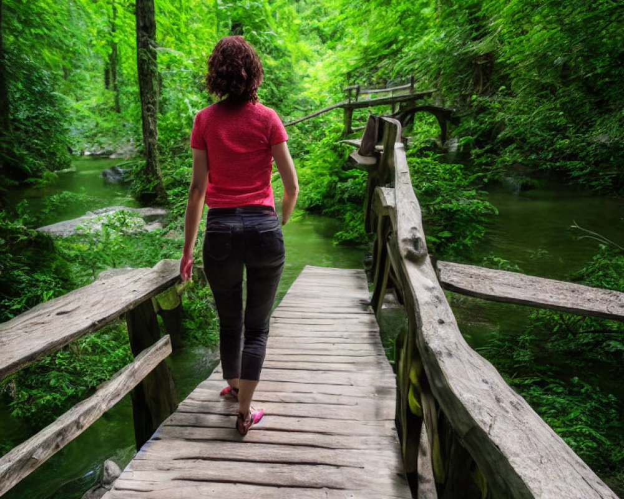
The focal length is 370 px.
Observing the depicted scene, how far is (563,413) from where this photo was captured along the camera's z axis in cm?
336

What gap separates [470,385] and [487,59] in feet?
35.3

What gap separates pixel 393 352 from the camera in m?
5.58

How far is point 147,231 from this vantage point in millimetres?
7094

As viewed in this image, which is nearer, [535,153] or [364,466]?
[364,466]

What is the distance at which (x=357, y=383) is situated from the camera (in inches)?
116

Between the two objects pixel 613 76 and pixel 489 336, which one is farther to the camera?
pixel 489 336

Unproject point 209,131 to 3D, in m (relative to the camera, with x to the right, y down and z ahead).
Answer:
(-0.54, -0.62, 1.96)

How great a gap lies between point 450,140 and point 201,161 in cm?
1037

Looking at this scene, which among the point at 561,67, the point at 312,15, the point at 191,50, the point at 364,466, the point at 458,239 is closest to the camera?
the point at 364,466

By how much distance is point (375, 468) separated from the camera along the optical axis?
6.61ft

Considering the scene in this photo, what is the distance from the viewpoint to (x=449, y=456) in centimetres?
187

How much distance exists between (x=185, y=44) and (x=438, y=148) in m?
7.65

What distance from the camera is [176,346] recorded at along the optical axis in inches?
211

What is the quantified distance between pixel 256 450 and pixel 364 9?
41.7ft

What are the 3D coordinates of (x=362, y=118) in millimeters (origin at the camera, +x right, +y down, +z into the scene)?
(2044, -5319, 15102)

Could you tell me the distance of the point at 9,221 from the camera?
15.3 ft

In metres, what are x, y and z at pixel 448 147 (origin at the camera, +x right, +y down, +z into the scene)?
(3.98, -2.98, 10.83)

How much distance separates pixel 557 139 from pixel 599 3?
1.48 metres

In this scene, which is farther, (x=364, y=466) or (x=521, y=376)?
(x=521, y=376)

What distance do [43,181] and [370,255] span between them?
28.2 feet

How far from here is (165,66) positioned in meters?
8.57

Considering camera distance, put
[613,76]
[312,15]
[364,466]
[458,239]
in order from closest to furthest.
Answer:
[364,466], [613,76], [458,239], [312,15]
